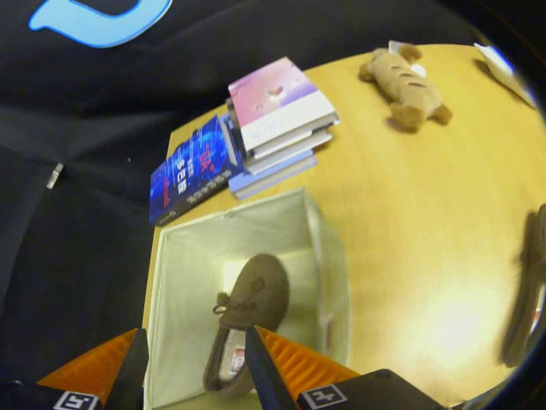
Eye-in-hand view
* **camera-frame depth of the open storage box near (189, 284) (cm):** 30.9
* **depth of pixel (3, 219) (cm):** 49.2
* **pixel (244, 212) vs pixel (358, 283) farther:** pixel (358, 283)
